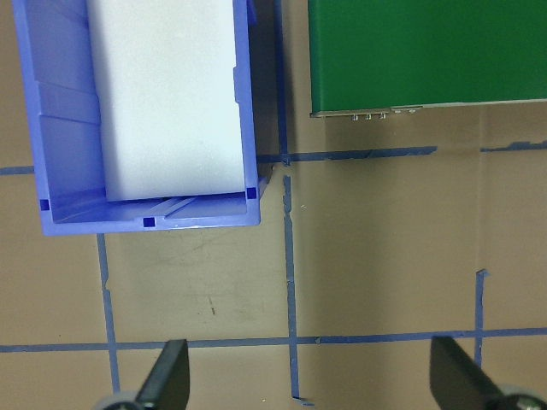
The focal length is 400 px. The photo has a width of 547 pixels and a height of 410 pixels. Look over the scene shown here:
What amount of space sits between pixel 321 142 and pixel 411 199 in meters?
0.131

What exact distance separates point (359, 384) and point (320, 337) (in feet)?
0.273

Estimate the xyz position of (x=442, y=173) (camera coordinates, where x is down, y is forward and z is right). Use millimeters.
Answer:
(-38, 480, 201)

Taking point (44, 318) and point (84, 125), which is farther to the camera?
point (44, 318)

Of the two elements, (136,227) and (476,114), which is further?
(476,114)

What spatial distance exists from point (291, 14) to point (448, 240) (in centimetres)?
33.3

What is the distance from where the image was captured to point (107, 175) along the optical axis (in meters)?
0.458

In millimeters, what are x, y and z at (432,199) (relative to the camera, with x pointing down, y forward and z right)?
(-7, 485, 190)

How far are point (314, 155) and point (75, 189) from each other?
26.7 centimetres

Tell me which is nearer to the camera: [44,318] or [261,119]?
[261,119]

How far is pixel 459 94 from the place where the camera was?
1.313 feet

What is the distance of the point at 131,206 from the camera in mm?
445

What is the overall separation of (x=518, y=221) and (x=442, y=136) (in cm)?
14.3

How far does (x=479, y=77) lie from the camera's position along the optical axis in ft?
1.305

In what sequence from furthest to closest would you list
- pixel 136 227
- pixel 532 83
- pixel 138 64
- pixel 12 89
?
1. pixel 12 89
2. pixel 138 64
3. pixel 532 83
4. pixel 136 227

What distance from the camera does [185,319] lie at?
521mm

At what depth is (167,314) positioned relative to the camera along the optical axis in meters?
0.521

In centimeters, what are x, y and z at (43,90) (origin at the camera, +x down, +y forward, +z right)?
(-10.5, 35.8, -21.2)

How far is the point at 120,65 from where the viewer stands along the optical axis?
1.451 feet

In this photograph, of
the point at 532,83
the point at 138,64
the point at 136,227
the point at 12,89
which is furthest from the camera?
the point at 12,89

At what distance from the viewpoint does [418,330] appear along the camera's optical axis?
1.673ft

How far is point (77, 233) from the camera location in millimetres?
368

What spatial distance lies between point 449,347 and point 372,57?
0.336 m
